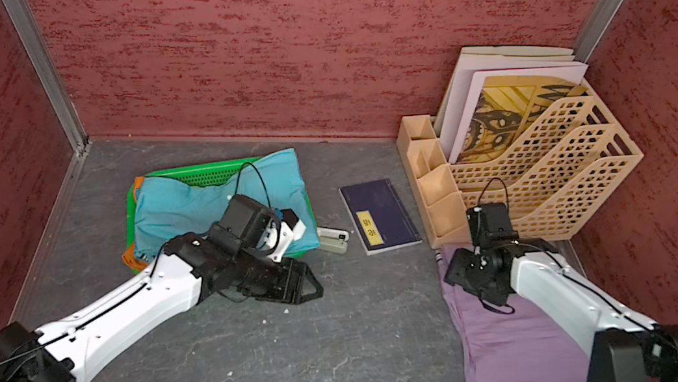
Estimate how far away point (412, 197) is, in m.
1.11
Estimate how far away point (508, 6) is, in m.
0.98
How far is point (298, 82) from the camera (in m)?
1.12
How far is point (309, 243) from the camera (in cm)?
88.6
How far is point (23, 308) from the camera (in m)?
0.98
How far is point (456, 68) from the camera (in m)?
1.00
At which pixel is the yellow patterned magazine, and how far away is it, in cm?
(505, 107), 99.5 cm
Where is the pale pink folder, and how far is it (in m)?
(477, 64), 0.994 m
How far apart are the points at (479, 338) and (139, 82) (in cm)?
92.5
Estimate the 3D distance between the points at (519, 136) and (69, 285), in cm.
100.2
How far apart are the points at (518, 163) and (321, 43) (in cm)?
52.5
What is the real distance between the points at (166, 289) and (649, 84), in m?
0.93
